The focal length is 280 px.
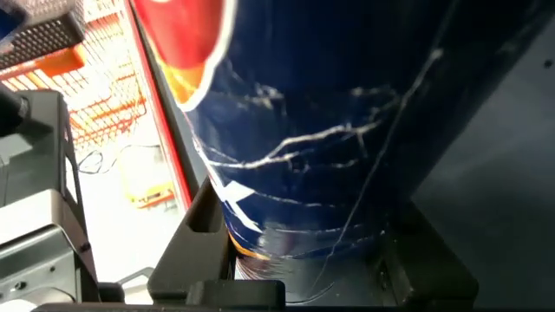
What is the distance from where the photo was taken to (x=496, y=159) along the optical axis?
0.219 meters

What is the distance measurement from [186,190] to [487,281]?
0.725 feet

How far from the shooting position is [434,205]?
0.677 ft

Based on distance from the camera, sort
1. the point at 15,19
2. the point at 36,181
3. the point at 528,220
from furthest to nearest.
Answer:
the point at 36,181
the point at 15,19
the point at 528,220

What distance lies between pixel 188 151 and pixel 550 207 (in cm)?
27.9

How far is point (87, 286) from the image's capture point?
32.2 cm

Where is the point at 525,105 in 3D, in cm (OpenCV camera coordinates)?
(20.9, -4.1, 23.2)

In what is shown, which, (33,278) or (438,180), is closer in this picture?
(438,180)

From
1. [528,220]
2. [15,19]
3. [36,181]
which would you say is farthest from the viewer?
[36,181]

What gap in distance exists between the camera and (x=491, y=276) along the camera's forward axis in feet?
0.591

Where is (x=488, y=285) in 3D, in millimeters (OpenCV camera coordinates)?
(136, 83, 178)

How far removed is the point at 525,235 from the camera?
0.189 metres

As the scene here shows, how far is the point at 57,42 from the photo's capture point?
553 mm

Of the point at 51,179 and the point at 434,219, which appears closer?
the point at 434,219

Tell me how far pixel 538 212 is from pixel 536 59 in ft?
0.419

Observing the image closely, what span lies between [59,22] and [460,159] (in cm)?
67.7

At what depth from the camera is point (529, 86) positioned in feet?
0.777

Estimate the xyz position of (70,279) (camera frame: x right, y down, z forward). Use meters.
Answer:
(-0.227, 0.138, 0.312)

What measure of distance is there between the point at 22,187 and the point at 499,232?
1.643 feet

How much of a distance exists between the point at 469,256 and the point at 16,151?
1.725 ft

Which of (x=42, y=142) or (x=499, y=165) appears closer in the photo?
(x=499, y=165)

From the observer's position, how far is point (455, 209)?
204 millimetres

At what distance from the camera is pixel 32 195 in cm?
34.8
